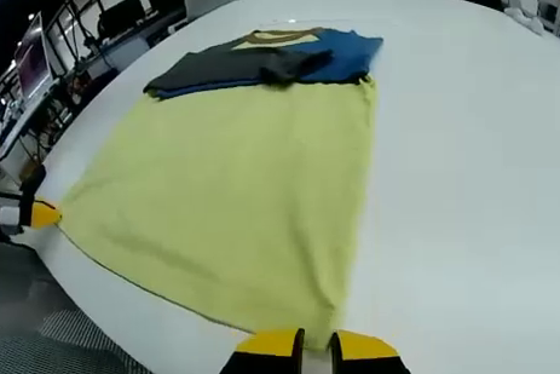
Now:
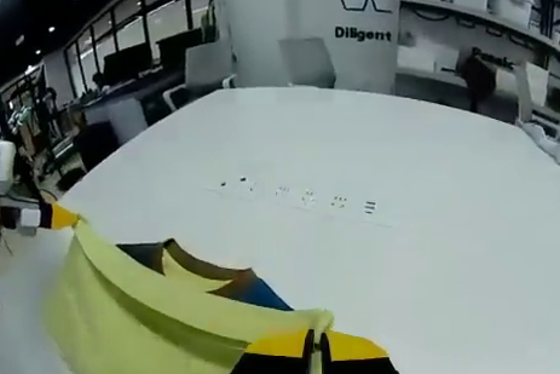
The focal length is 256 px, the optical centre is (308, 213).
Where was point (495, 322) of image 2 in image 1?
[482, 55]
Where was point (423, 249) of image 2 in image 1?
[424, 29]
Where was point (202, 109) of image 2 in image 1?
[228, 9]
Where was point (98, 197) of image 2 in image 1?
[159, 59]
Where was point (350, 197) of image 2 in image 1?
[370, 16]
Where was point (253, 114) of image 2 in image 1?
[278, 1]
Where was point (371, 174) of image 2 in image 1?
[381, 10]
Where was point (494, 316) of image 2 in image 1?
[480, 53]
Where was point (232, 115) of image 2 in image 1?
[260, 4]
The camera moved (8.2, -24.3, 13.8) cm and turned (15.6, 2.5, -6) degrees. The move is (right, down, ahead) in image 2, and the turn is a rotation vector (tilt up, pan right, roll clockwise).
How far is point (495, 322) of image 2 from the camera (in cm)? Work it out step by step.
Match in image 1: (482, 55)
Lens distortion: too large to triangulate
Depth by eye ≈ 19.2 cm
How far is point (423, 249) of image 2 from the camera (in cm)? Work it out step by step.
Match in image 1: (424, 29)
Lens distortion: too large to triangulate
Depth by eye ≈ 27.4 cm
